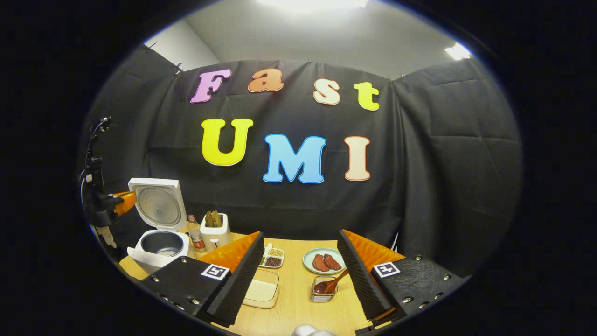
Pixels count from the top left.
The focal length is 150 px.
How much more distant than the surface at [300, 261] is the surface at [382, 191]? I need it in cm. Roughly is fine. The gap is 32 cm.
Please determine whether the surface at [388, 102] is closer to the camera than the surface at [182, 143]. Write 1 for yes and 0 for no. 0
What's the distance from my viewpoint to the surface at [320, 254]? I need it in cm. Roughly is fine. Somewhere near 60 cm.
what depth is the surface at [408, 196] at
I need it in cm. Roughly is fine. Close to 74 cm.
